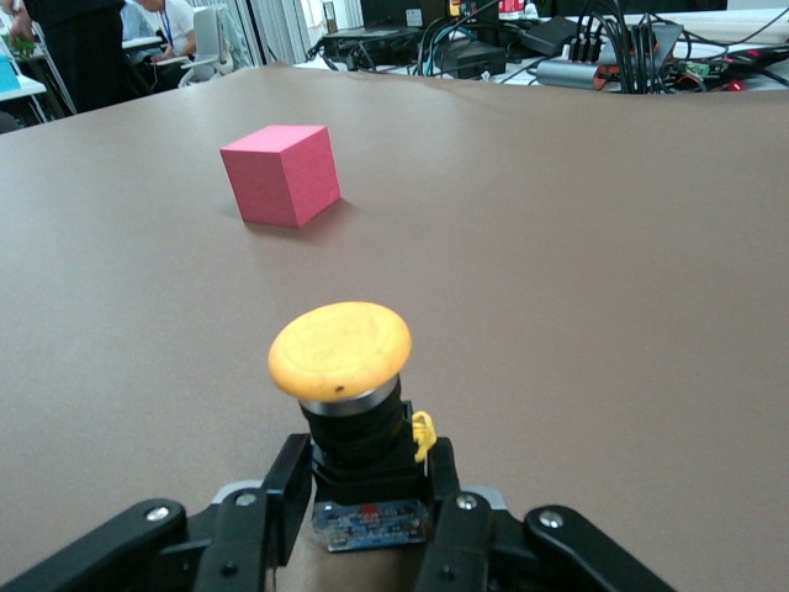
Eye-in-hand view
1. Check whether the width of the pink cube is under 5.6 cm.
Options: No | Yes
No
